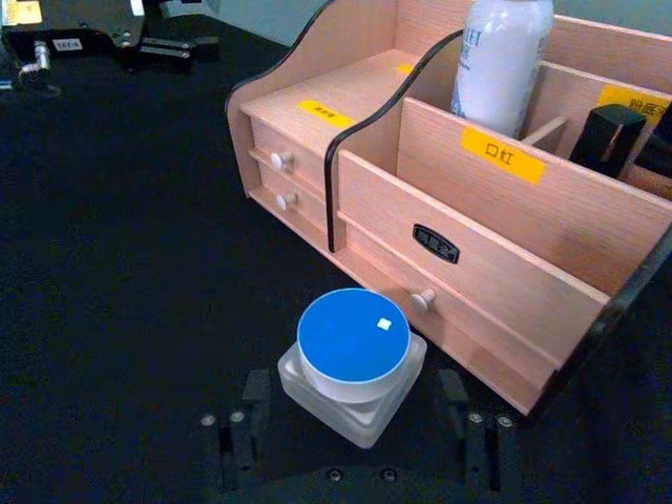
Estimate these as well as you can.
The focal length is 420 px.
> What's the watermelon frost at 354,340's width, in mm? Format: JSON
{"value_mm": 67}
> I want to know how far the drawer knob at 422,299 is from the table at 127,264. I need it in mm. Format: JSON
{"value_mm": 222}
